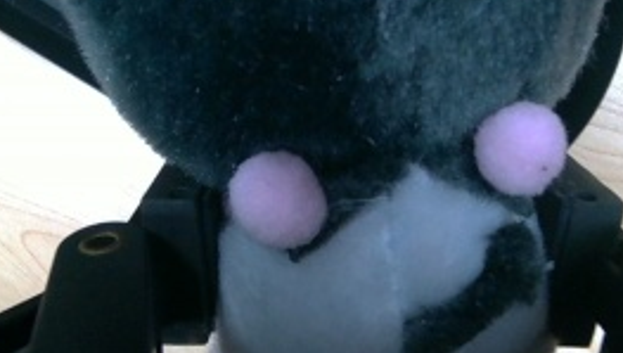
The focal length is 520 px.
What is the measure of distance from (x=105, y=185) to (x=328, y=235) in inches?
7.53

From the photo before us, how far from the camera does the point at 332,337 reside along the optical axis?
6.8cm

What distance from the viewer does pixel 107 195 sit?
9.17 inches

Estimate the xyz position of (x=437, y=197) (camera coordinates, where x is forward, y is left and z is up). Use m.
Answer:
(0.065, -0.016, -0.003)

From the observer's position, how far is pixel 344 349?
0.224ft

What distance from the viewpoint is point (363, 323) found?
0.067m

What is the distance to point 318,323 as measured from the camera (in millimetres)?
68

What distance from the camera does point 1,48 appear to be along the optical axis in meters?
0.225

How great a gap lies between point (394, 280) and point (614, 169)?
0.170 metres

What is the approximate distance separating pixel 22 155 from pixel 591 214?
237 millimetres

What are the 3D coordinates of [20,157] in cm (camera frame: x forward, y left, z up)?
(23.6, 13.3, 0.9)

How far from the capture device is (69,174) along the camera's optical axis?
234 millimetres

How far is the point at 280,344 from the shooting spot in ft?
0.233

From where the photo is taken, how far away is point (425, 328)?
0.068 m

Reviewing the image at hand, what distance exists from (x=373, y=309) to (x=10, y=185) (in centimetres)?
22.7

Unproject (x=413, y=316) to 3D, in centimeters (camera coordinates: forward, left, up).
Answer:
(6.7, -1.3, -1.8)
